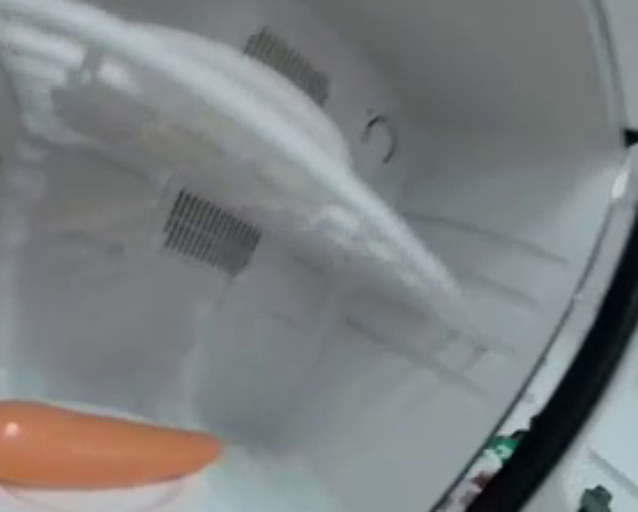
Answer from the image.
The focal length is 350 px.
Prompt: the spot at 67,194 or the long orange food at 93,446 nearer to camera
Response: the long orange food at 93,446

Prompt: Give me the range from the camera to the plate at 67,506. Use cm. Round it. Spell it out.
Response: twelve centimetres

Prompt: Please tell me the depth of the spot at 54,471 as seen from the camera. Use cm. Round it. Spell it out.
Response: twelve centimetres

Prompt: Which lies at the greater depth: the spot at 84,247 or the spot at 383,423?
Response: the spot at 383,423

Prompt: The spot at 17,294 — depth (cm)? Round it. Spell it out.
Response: eighteen centimetres

